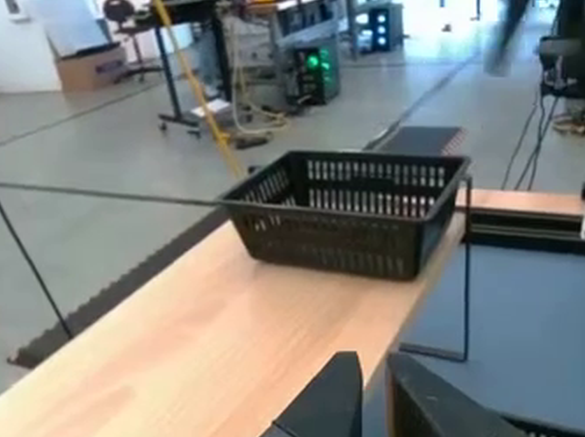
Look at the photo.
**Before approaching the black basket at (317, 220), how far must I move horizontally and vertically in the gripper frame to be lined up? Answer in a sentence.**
Aligning the claw with the black basket at (317, 220) in the gripper's own frame takes 1.2 centimetres left and 3.2 centimetres down.

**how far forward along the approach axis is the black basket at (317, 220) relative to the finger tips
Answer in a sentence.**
The approach-axis offset between the TCP and the black basket at (317, 220) is 27.1 centimetres.

